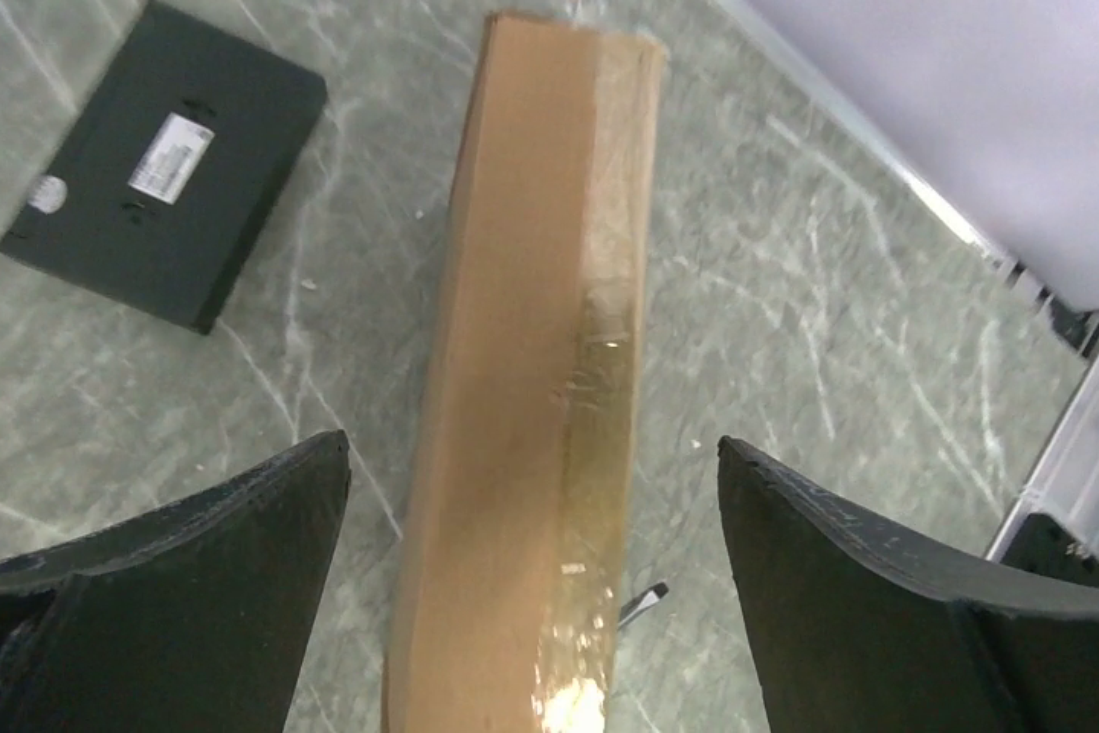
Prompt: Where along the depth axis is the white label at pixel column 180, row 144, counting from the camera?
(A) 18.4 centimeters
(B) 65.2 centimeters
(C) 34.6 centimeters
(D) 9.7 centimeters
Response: (C) 34.6 centimeters

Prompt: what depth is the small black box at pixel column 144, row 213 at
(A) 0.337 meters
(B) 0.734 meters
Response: (A) 0.337 meters

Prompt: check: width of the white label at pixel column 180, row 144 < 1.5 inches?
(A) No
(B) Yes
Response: (B) Yes

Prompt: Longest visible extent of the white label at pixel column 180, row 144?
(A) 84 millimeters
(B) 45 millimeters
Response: (B) 45 millimeters

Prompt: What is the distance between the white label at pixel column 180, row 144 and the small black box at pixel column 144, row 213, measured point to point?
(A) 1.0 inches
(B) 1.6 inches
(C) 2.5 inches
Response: (B) 1.6 inches

